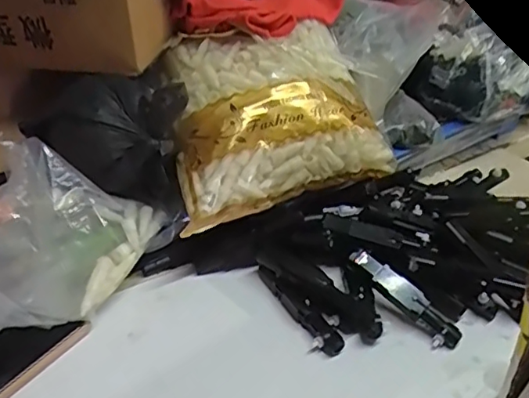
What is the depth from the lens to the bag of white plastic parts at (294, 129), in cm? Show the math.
Edge pixels: (180, 234), (395, 167)
Physical size parallel to the image plane ≈ 23.4 cm
Size in the image = √((395 − 180)² + (234 − 167)²) = 225 px
Focal length ≈ 550 px
Depth = focal length × physical size ÷ size in the image = 550 × 23.4 ÷ 225 = 57.2 cm
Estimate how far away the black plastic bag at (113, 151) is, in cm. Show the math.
Edge pixels: (19, 124), (173, 124)
Physical size parallel to the image plane ≈ 15.4 cm
Size in the image = 173 − 19 = 154 px
Depth = focal length × physical size ÷ size in the image = 550 × 15.4 ÷ 154 = 55.0 cm
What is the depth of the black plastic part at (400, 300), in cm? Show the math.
Edge pixels: (358, 250), (455, 347)
Physical size parallel to the image plane ≈ 13.0 cm
Size in the image = √((455 − 358)² + (347 − 250)²) = 137 px
Depth = focal length × physical size ÷ size in the image = 550 × 13.0 ÷ 137 = 52.2 cm
